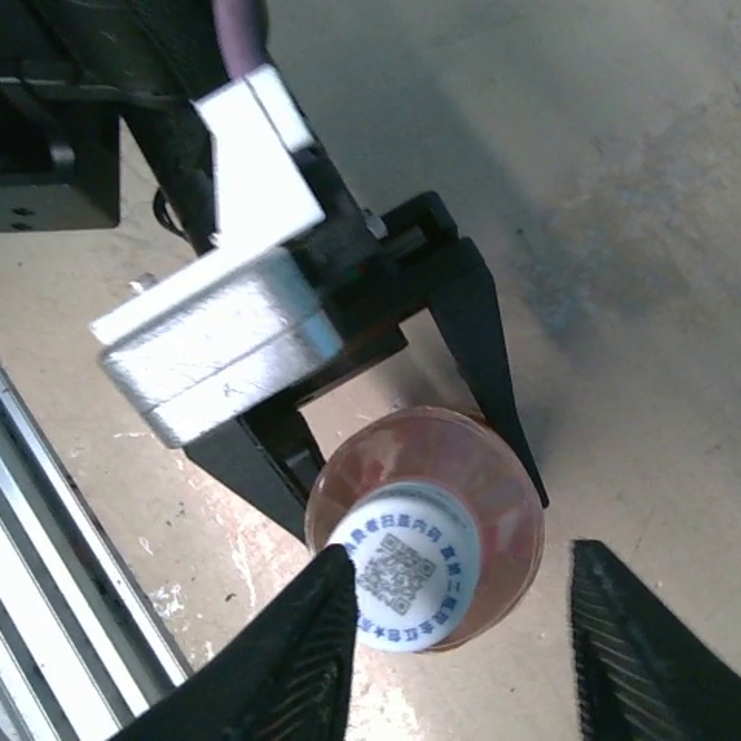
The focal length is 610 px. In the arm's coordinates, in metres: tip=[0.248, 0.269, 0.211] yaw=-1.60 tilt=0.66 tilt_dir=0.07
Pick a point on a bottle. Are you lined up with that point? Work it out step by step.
Bottle: at (494, 494)
Spot straight below the gripper: (473, 551)
Error right in the picture ~ 0.004 m
Error up in the picture ~ 0.009 m
Picture right, in the arm's axes = (cos(yaw), sin(yaw)) = (cos(-1.60), sin(-1.60)) = (-0.029, -1.000)
Picture up, in the arm's axes = (-sin(yaw), cos(yaw)) = (1.000, -0.029)
Move = error right * picture right + error up * picture up = 0.004 * (-0.029, -1.000) + 0.009 * (1.000, -0.029) = (0.009, -0.004) m
Goal = tip + move = (0.248, 0.269) + (0.009, -0.004) = (0.257, 0.265) m
Distance to move = sqrt(0.009**2 + (-0.004)**2) = 0.010 m
Lined up (within 0.02 m)? 0.010 < 0.02, so yes
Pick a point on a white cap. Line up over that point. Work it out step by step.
White cap: at (408, 588)
Spot straight below the gripper: (473, 551)
Error right in the picture ~ -0.013 m
Error up in the picture ~ -0.007 m
Picture right, in the arm's axes = (cos(yaw), sin(yaw)) = (cos(-1.60), sin(-1.60)) = (-0.029, -1.000)
Picture up, in the arm's axes = (-sin(yaw), cos(yaw)) = (1.000, -0.029)
Move = error right * picture right + error up * picture up = -0.013 * (-0.029, -1.000) + (-0.007) * (1.000, -0.029) = (-0.007, 0.013) m
Goal = tip + move = (0.248, 0.269) + (-0.007, 0.013) = (0.241, 0.282) m
Distance to move = sqrt((-0.007)**2 + 0.013**2) = 0.015 m
Already lined up (within 0.02 m)? 0.015 < 0.02, so yes
